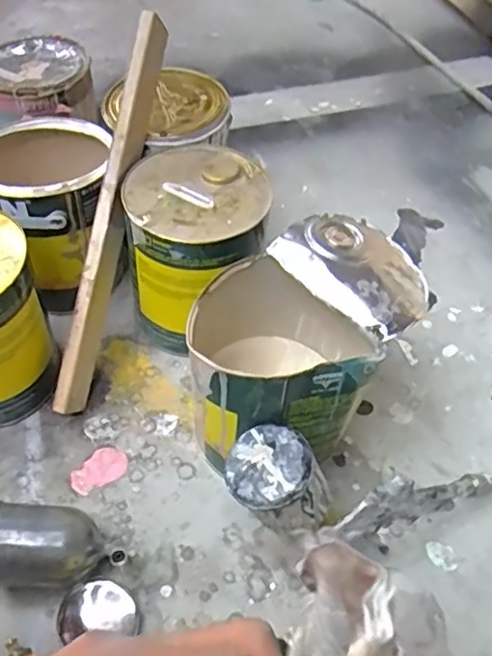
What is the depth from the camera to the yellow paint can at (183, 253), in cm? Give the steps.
Edges: (184, 147), (184, 355)
Physical span across the line of sight ≈ 25.4 cm
Span in pixels = 355 - 147 = 208 px
Focal length ≈ 600 px
Depth = focal length · physical span / span in pixels = 600 · 25.4 / 208 = 73.3 cm
